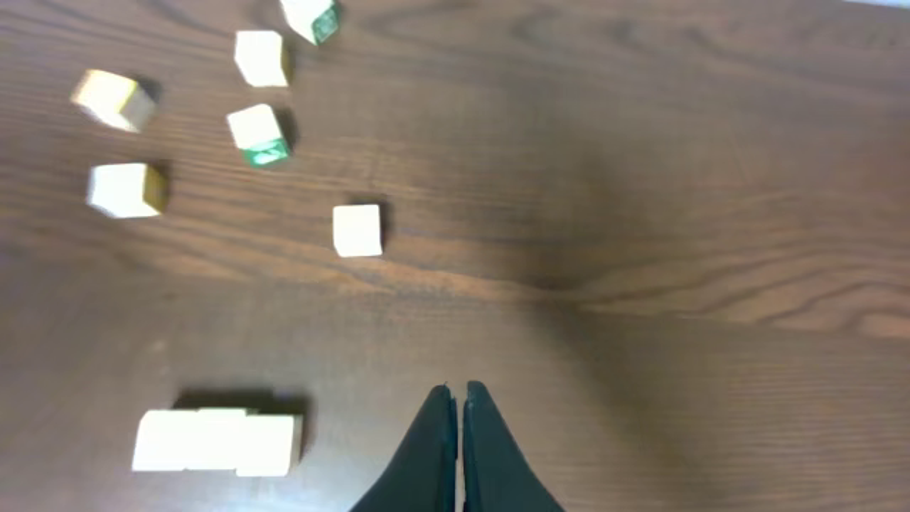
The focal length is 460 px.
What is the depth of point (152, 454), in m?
0.27
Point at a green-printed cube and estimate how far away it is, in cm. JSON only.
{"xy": [260, 141], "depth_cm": 33.8}
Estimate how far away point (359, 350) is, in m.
0.33
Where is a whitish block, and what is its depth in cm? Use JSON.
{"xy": [111, 98], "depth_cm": 33.9}
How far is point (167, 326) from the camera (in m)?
0.32
